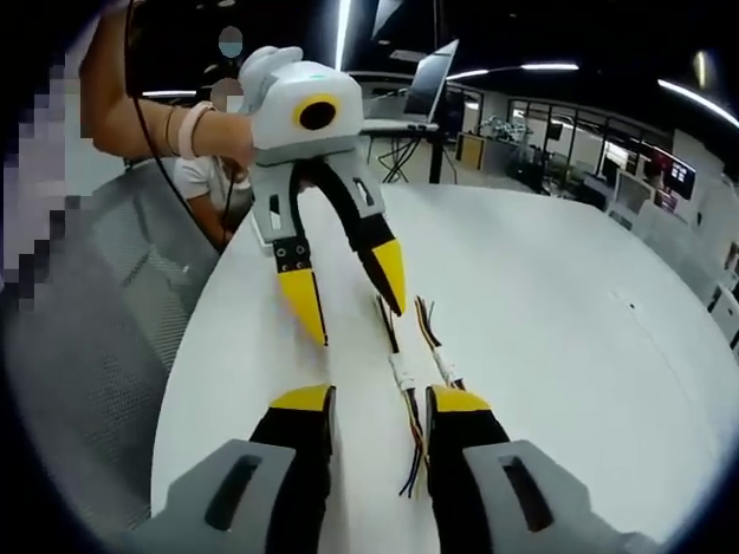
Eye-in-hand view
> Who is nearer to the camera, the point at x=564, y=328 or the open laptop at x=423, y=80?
the point at x=564, y=328
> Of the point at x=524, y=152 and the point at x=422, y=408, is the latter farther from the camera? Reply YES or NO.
NO
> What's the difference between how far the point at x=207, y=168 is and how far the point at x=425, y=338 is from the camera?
roughly 34.1 centimetres
